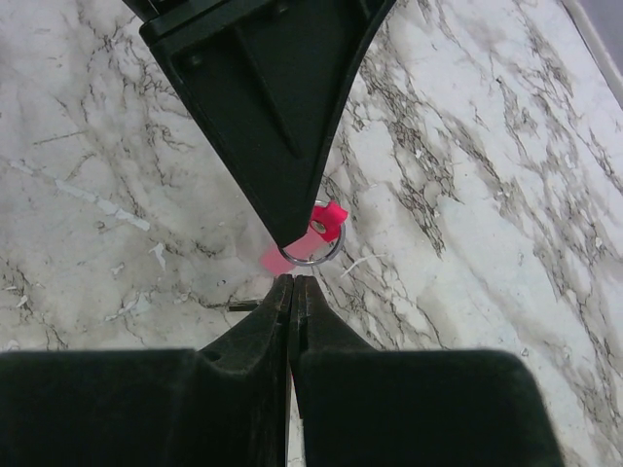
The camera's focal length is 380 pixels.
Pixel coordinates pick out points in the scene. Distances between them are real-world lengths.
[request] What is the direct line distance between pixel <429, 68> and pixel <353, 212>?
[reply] Approximately 178 mm
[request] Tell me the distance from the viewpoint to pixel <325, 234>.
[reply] Approximately 164 mm
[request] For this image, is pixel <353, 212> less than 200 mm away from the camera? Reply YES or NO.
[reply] NO
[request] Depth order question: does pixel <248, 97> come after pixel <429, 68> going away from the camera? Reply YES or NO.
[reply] NO
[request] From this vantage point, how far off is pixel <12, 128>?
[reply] Approximately 238 mm
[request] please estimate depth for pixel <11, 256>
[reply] Approximately 218 mm
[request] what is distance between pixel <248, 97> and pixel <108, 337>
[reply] Approximately 174 mm
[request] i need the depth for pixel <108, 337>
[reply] Approximately 221 mm
